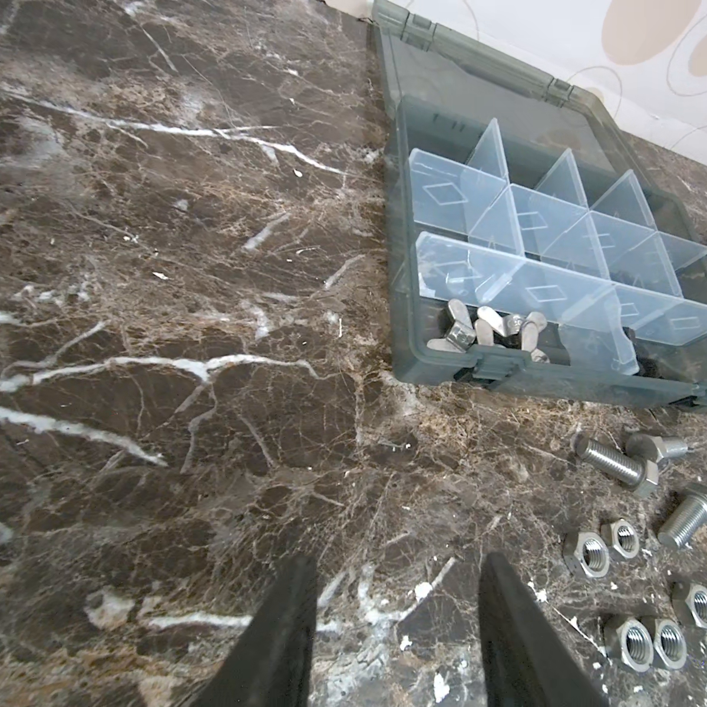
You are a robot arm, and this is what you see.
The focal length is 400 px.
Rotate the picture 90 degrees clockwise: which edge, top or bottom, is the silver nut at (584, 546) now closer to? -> bottom
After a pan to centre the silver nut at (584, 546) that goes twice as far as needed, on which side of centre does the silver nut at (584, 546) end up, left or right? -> left
